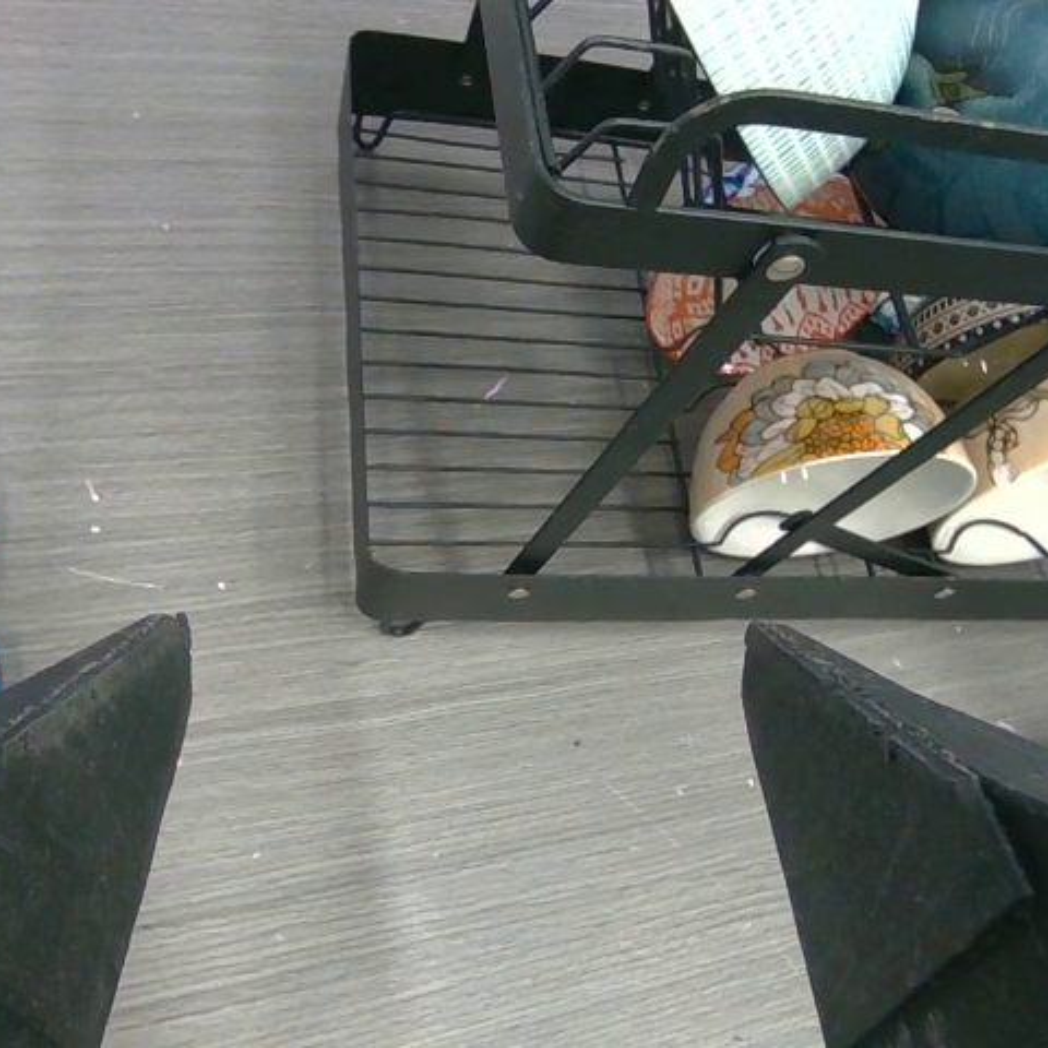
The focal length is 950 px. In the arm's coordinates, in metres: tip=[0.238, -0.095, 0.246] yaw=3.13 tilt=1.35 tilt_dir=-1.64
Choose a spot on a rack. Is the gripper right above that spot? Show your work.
Rack: at (529, 162)
Where the gripper would land: (318, 856)
Error right in the picture ≈ 0.009 m
Error up in the picture ≈ 0.097 m
Picture right, in the arm's axes = (cos(yaw), sin(yaw)) = (cos(3.13), sin(3.13)) = (-1.000, 0.012)
Picture up, in the arm's axes = (-sin(yaw), cos(yaw)) = (-0.012, -1.000)
Move = error right × picture right + error up × picture up = 0.009 × (-1.000, 0.012) + 0.097 × (-0.012, -1.000) = (-0.010, -0.097) m
Target = tip + move = (0.238, -0.095) + (-0.010, -0.097) = (0.228, -0.192) m
Length of the move = √((-0.010)² + (-0.097)²) = 0.098 m
Lined up (within 0.02 m)? 0.098 ≥ 0.02, so no
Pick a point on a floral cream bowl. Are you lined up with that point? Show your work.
Floral cream bowl: at (824, 413)
Where the gripper would land: (318, 856)
Error right in the picture ≈ 0.166 m
Error up in the picture ≈ 0.150 m
Picture right, in the arm's axes = (cos(yaw), sin(yaw)) = (cos(3.13), sin(3.13)) = (-1.000, 0.012)
Picture up, in the arm's axes = (-sin(yaw), cos(yaw)) = (-0.012, -1.000)
Move = error right × picture right + error up × picture up = 0.166 × (-1.000, 0.012) + 0.150 × (-0.012, -1.000) = (-0.168, -0.148) m
Target = tip + move = (0.238, -0.095) + (-0.168, -0.148) = (0.070, -0.243) m
Length of the move = √((-0.168)² + (-0.148)²) = 0.224 m
Lined up (within 0.02 m)? 0.224 ≥ 0.02, so no
